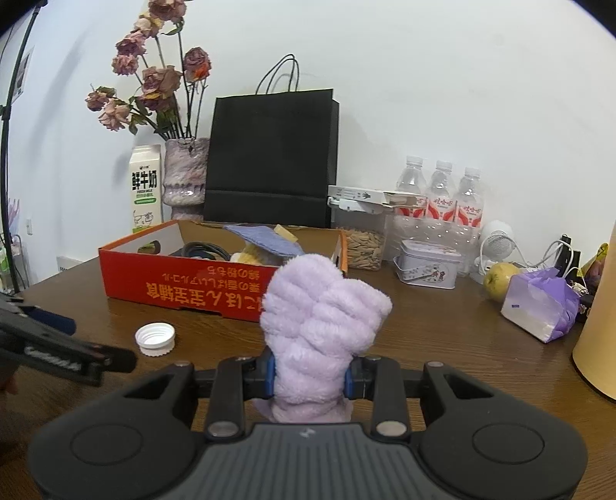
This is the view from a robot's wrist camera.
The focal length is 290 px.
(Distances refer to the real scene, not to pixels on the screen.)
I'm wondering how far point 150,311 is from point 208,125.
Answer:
508 mm
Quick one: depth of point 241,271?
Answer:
293 mm
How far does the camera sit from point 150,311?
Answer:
316 mm
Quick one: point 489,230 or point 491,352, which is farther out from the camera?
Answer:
Point 489,230
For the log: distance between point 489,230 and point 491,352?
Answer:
302 mm
